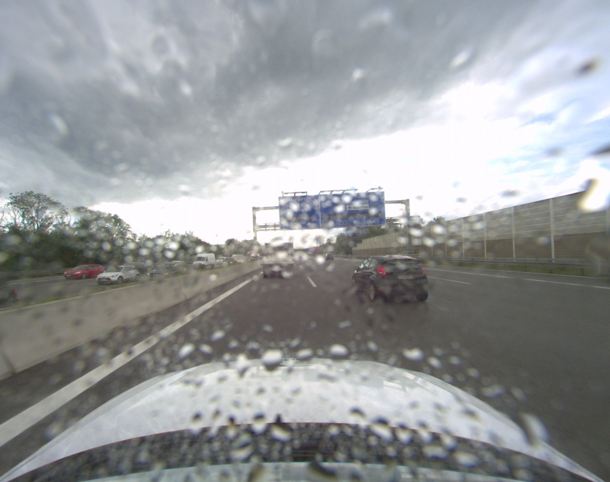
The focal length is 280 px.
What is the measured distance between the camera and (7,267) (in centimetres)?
4950

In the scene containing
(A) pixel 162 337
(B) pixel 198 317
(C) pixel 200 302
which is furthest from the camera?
(C) pixel 200 302

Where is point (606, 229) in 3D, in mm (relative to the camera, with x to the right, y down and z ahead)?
(20488, -761, 20793)

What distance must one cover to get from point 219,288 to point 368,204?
122ft

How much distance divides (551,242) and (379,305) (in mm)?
24543

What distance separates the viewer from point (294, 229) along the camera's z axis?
150ft

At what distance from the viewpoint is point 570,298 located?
30.5 feet

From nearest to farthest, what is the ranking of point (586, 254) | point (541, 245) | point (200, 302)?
point (200, 302) < point (586, 254) < point (541, 245)

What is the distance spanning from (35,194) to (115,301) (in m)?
92.1

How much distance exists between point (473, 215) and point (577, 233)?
12172 millimetres

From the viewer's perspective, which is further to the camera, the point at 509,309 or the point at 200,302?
the point at 200,302

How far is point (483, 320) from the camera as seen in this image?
6.45m

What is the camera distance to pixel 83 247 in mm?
66293

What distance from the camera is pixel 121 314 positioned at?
587 centimetres

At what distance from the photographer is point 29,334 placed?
3.78 m

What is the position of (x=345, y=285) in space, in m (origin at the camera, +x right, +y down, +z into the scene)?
(1.83, 2.08, 13.23)

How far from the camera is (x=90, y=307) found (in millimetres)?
5041

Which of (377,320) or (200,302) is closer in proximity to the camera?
(377,320)

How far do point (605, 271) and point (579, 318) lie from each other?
1887 cm

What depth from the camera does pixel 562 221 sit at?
24.0 m

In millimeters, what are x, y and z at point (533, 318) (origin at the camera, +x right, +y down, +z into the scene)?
(5059, 1709, 6595)

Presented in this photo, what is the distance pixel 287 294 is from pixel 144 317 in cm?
511

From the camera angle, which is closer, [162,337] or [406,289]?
[162,337]
